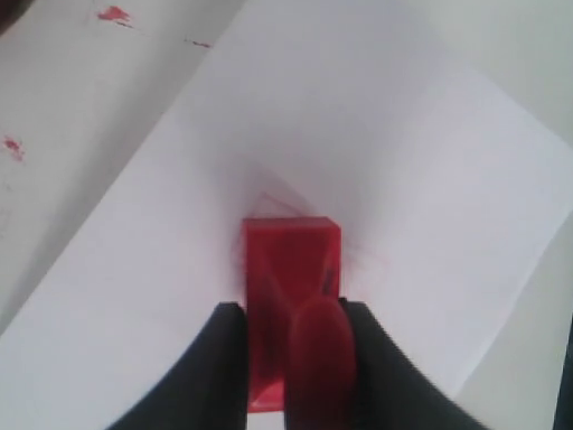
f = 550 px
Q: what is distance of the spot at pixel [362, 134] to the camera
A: 0.20 meters
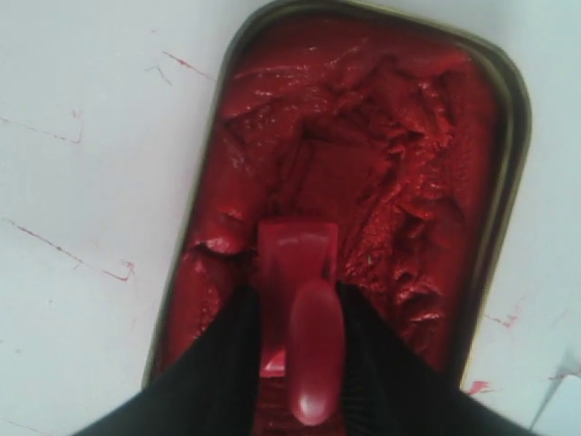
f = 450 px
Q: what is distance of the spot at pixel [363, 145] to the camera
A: 0.12 meters
